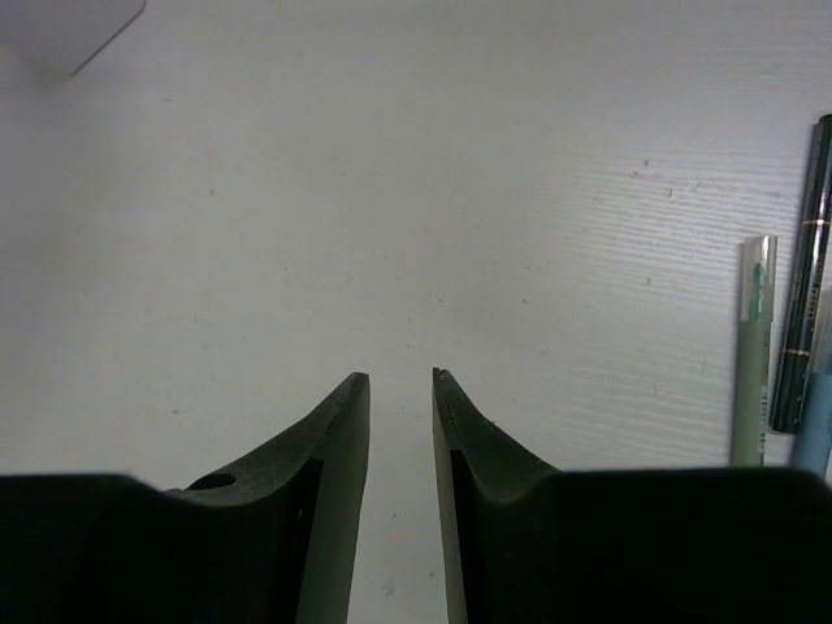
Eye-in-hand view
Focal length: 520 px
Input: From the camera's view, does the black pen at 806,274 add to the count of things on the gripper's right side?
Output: Yes
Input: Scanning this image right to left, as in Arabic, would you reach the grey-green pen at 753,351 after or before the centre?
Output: Before
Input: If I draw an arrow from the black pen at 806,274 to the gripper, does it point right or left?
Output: Left
